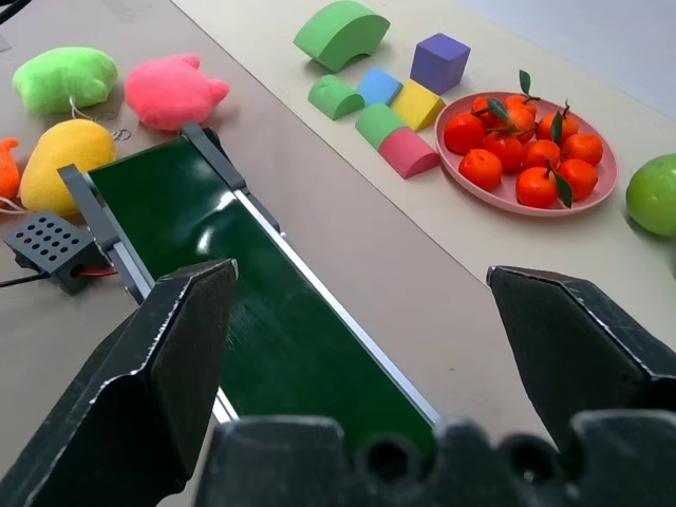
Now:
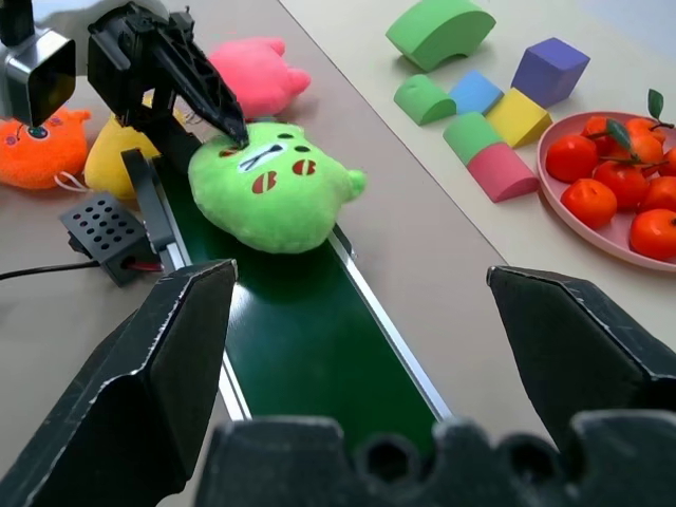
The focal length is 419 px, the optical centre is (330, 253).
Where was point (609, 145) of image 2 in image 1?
[492, 119]
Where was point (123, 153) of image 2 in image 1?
[58, 170]
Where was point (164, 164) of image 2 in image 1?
[100, 177]
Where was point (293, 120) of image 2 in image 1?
[217, 127]
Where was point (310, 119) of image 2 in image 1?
[233, 125]
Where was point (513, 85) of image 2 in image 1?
[411, 77]
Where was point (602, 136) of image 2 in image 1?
[485, 112]
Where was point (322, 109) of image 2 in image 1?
[244, 114]
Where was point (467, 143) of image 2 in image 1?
[376, 130]
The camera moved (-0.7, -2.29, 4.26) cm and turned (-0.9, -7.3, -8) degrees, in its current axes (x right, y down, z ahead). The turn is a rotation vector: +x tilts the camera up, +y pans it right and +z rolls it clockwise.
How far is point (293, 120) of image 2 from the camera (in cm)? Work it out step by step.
In image 1: (217, 127)
Lens distortion: small
With the camera's turn undone = (217, 127) rotated by (0.9, 7.3, 8) degrees = (291, 112)
Parallax in y = 112 - 120 = -8 px, too small to triangulate
Depth by eye ≈ 44.1 cm
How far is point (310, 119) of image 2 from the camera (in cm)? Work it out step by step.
In image 1: (233, 125)
Lens distortion: small
With the camera's turn undone = (233, 125) rotated by (0.9, 7.3, 8) degrees = (306, 112)
Parallax in y = 112 - 119 = -7 px, too small to triangulate
Depth by eye ≈ 44.6 cm
